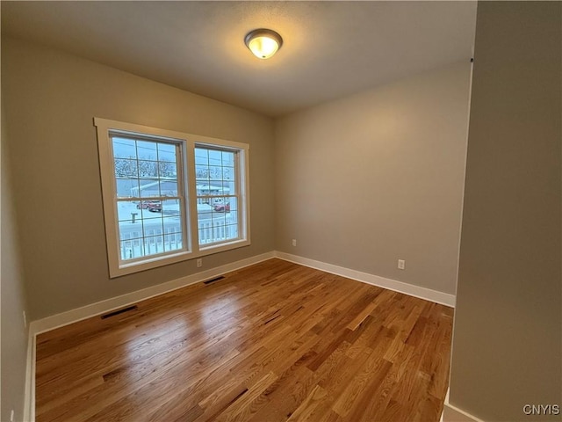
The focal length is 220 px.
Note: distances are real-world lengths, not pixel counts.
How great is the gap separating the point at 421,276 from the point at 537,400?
1.77m

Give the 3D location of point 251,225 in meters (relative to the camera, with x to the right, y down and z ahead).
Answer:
(-0.52, 0.26, 3.92)

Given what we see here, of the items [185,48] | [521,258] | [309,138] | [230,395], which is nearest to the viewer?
[521,258]

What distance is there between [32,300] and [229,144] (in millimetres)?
2756

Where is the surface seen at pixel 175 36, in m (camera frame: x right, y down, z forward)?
(-0.90, -1.48, 1.89)

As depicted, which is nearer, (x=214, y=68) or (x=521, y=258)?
(x=521, y=258)

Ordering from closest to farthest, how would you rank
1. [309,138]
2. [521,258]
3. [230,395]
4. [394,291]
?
[521,258] → [230,395] → [394,291] → [309,138]

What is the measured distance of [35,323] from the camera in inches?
80.4

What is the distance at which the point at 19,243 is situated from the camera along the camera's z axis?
6.24 feet

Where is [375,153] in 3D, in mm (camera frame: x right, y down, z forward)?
(1250, -762, 2947)

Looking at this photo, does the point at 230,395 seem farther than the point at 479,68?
Yes

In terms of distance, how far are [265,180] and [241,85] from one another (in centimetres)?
166

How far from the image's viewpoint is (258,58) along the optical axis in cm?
222

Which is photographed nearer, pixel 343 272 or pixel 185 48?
pixel 185 48

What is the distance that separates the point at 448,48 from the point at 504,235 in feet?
6.60

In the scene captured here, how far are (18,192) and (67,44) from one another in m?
1.37

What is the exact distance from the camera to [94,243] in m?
2.35

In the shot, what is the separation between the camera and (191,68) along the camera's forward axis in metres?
2.38

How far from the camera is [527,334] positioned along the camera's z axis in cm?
102

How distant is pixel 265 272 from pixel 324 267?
955mm

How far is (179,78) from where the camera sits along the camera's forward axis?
2602 millimetres

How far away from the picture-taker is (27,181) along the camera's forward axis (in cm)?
197

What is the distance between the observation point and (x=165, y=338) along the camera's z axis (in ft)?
6.50
